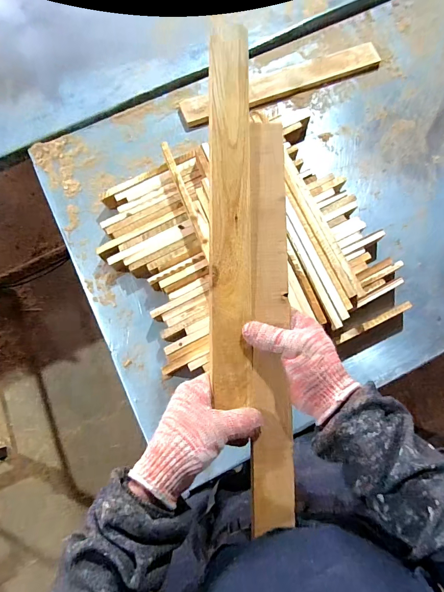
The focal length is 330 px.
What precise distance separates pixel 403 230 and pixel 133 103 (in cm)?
78.0

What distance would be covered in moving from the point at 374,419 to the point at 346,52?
3.301 feet

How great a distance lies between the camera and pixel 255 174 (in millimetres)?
402

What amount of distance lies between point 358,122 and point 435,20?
44.4 centimetres

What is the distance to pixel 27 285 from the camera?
1.37 m

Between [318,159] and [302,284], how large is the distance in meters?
0.38

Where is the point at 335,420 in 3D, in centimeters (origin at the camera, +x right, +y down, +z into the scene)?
(11.5, 12.7, 33.2)

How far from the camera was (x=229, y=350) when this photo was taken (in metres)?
0.38

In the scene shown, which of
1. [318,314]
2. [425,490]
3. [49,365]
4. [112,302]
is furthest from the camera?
[49,365]

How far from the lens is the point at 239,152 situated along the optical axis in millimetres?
395

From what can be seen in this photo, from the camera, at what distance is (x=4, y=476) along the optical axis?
1.23 meters

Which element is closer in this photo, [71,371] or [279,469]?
[279,469]

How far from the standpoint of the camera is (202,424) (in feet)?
1.08

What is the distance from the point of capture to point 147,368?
2.352 feet

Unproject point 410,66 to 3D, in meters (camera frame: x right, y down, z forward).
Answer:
(0.528, -0.646, 0.914)

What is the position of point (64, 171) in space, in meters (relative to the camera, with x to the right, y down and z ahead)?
(-0.407, -0.322, 0.839)

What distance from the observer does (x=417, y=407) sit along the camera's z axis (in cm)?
120.5

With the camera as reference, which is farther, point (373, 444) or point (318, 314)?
point (318, 314)

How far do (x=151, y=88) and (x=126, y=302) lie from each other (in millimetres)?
598

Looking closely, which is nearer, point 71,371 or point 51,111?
point 51,111

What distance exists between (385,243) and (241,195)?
543 millimetres

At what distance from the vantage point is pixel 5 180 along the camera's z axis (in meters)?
1.57

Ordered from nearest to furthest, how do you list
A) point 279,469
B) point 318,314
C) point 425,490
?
1. point 425,490
2. point 279,469
3. point 318,314
